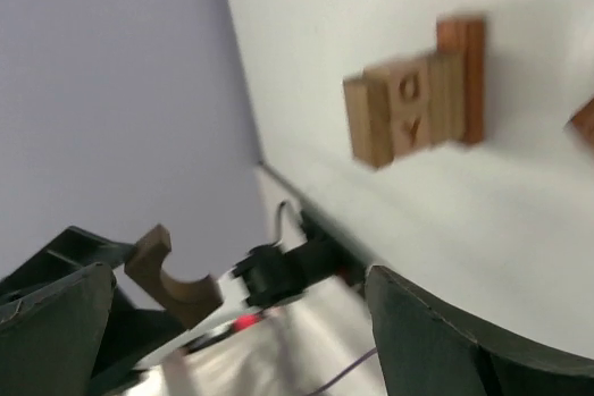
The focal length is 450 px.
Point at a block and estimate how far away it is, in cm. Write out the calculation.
Position in the image: (365, 94)
Endpoints: (363, 75), (373, 166)
Apparent span = sqrt((373 - 363)^2 + (166 - 75)^2) = 92 px
Real span ≈ 6.0 cm
Distance = focal length * real span / apparent span = 450 * 6.0 / 92 = 29.3 cm
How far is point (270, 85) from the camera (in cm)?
68.2
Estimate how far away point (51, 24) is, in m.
0.683
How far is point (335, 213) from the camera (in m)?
0.637
